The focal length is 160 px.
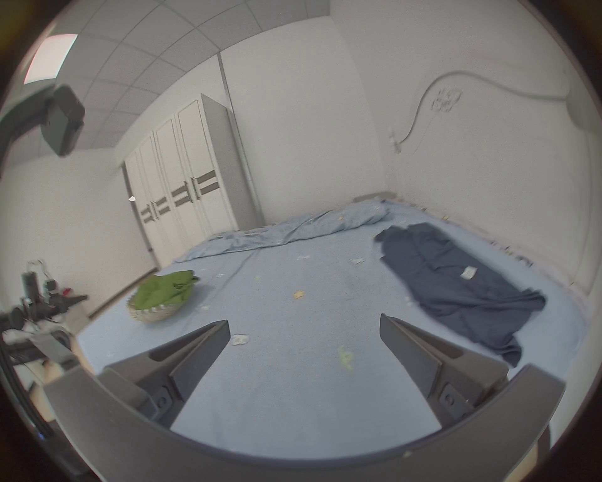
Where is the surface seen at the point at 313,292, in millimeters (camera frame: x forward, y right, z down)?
(446, 38, 143)

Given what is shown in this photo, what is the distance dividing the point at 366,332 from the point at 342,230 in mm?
645

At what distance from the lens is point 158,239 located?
1803mm

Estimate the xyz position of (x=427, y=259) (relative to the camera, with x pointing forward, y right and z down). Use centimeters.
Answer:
(40.9, 37.9, 5.2)

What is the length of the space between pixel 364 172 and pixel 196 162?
1783 mm

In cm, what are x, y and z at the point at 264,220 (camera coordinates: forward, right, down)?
(204.7, -45.9, -26.9)

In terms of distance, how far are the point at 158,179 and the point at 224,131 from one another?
98.3 centimetres

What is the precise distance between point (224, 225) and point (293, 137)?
1.23 meters

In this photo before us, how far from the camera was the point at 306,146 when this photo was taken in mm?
1660

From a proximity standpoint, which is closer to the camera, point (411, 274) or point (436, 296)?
point (436, 296)

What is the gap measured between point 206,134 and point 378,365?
1.91 meters

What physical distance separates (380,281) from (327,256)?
0.26 metres

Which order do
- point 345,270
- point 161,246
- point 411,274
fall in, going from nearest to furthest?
point 411,274 < point 345,270 < point 161,246

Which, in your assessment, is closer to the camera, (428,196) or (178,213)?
(428,196)

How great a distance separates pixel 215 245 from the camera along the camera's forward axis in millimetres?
1099

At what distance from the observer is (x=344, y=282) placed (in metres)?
0.45

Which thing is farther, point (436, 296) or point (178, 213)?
point (178, 213)

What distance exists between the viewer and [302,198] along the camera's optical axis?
1875mm

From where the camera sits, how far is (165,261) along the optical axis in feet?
6.36

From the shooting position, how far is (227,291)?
56.1cm

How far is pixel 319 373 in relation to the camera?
226 mm

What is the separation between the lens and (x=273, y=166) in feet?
5.86

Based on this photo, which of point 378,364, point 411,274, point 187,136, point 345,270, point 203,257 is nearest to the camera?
point 378,364
